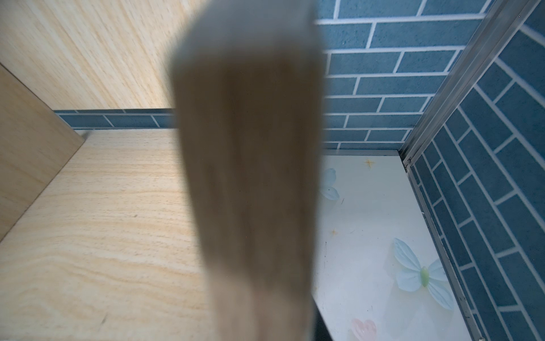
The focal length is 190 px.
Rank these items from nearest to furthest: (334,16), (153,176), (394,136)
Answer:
(153,176) < (334,16) < (394,136)

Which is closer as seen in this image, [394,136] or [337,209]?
[337,209]

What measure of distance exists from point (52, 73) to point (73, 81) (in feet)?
0.037

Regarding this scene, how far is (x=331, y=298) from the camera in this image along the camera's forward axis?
325 millimetres

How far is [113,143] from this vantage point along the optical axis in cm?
18.1

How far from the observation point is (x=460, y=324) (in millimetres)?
301

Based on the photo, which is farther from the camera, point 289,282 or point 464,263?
point 464,263

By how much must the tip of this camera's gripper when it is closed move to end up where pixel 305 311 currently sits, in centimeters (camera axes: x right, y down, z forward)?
(1.1, -0.6, -2.8)

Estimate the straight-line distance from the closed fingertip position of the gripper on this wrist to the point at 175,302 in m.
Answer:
0.056

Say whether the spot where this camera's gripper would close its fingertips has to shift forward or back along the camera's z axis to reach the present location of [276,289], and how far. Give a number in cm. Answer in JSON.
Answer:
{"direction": "back", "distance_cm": 2.5}

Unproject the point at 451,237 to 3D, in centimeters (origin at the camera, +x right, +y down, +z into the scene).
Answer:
(36.8, 12.2, 39.1)

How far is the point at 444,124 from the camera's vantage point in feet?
1.352

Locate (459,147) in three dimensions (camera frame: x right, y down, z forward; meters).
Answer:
(0.368, -0.048, 0.376)

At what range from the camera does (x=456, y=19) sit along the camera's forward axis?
0.986 feet

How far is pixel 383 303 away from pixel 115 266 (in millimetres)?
376

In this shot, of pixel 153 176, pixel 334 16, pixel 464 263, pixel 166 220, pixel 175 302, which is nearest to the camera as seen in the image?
pixel 175 302

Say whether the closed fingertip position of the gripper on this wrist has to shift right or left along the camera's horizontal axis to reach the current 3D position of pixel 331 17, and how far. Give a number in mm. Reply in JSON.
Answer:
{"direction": "right", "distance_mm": 94}

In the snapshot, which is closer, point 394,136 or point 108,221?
point 108,221

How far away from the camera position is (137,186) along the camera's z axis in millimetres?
150

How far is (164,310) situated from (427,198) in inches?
22.15

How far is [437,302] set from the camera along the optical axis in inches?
12.47

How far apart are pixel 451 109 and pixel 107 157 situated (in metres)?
0.569

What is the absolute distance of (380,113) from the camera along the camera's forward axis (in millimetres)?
439

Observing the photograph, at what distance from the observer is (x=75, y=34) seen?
0.115m

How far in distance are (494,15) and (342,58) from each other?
21.8 centimetres

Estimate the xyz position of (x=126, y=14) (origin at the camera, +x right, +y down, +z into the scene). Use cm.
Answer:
(-8.3, -8.4, 10.8)

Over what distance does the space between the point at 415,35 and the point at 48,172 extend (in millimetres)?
502
